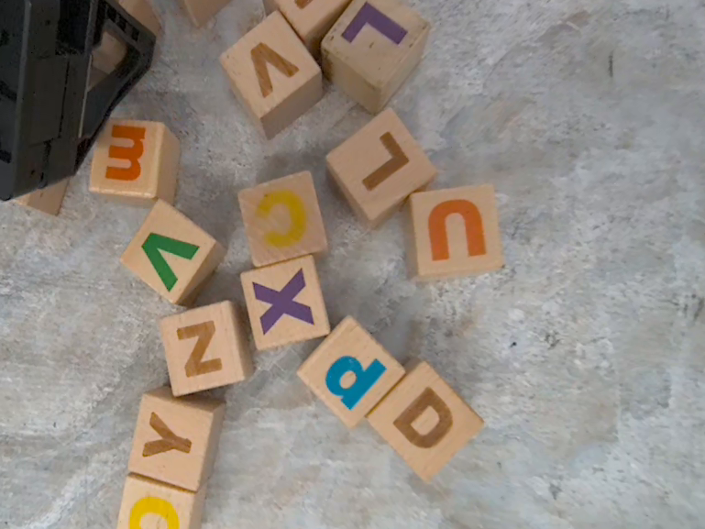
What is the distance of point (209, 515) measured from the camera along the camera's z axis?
0.26 m

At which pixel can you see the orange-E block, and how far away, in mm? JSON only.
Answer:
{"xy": [134, 163], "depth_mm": 239}

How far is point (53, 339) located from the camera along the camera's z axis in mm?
261

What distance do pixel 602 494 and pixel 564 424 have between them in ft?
0.09

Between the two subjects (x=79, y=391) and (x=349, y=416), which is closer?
(x=349, y=416)

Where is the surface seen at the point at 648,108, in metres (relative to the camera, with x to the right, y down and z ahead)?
(0.113, -0.057, 0.277)

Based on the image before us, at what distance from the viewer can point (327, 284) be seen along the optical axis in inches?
10.50

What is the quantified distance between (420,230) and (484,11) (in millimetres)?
100

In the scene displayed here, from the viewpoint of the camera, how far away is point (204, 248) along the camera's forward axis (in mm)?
237

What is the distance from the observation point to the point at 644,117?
27.6cm

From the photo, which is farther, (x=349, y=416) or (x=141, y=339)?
(x=141, y=339)

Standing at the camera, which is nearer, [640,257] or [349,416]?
[349,416]

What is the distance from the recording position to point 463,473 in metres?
0.26

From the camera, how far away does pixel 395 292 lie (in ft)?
0.88

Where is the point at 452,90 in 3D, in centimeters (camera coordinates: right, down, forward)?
(3.8, -6.8, 27.6)

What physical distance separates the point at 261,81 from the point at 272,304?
0.08m

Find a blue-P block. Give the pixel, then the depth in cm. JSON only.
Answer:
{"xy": [354, 374], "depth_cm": 23.5}

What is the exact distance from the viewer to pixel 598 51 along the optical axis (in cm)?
27.8
